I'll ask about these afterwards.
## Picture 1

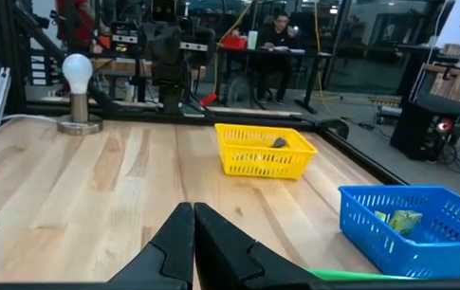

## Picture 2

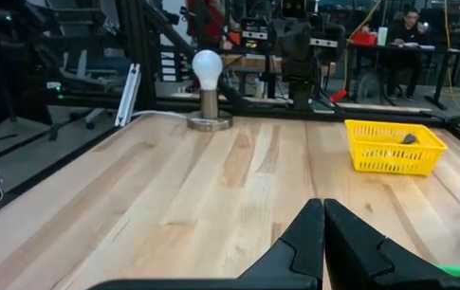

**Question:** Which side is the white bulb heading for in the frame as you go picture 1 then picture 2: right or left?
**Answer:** Right.

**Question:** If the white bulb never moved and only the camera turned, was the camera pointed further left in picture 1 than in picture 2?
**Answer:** No.

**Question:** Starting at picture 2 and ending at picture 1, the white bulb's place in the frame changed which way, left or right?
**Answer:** Left.

